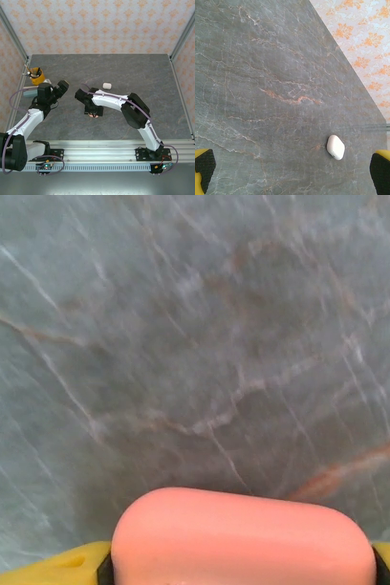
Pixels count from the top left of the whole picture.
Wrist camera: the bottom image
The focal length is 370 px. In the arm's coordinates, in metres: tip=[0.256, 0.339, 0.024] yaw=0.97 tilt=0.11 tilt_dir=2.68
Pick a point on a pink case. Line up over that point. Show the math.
Pink case: pixel (242, 549)
Where the gripper would land: (246, 561)
Offset right in the picture ≈ -0.001 m
Offset up in the picture ≈ 0.014 m
Picture right, in the arm's axes = (cos(yaw), sin(yaw)) = (cos(0.97), sin(0.97)) = (0.565, 0.825)
Picture up, in the arm's axes = (-sin(yaw), cos(yaw)) = (-0.825, 0.565)
Move = offset right × picture right + offset up × picture up = -0.001 × (0.565, 0.825) + 0.014 × (-0.825, 0.565) = (-0.012, 0.007) m
New position = tip + move = (0.256, 0.339) + (-0.012, 0.007) = (0.244, 0.346) m
Length of the move = √((-0.012)² + 0.007²) = 0.014 m
Lined up before the move (within 0.02 m)? 0.014 < 0.02, so yes
